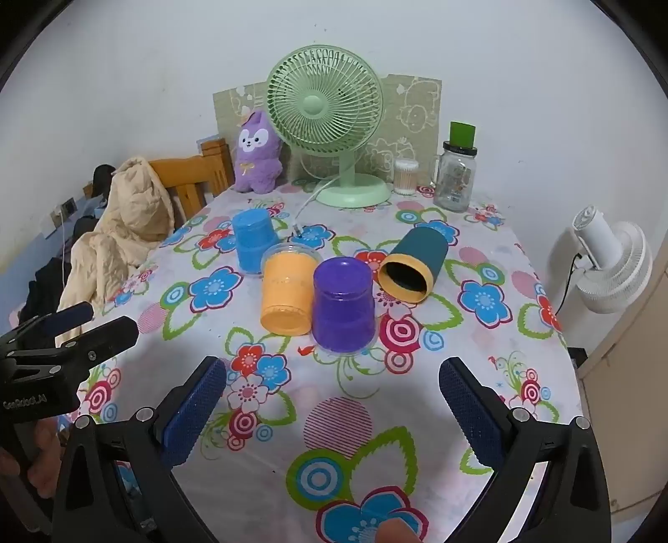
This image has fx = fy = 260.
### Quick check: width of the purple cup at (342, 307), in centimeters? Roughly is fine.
6 cm

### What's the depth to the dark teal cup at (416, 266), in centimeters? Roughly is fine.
27 cm

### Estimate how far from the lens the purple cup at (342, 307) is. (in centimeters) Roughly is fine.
22 cm

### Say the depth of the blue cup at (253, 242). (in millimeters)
325 mm

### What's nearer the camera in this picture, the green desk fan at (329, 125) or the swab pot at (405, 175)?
the green desk fan

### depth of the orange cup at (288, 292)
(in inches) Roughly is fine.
10 in

